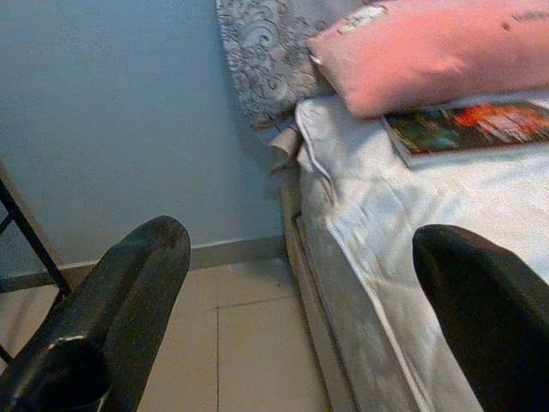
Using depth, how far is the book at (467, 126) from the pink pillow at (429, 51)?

About 12.1 centimetres apart.

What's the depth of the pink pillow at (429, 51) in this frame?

About 48.0 centimetres from the camera.

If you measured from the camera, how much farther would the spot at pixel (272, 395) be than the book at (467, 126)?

Estimated 34.5 centimetres.

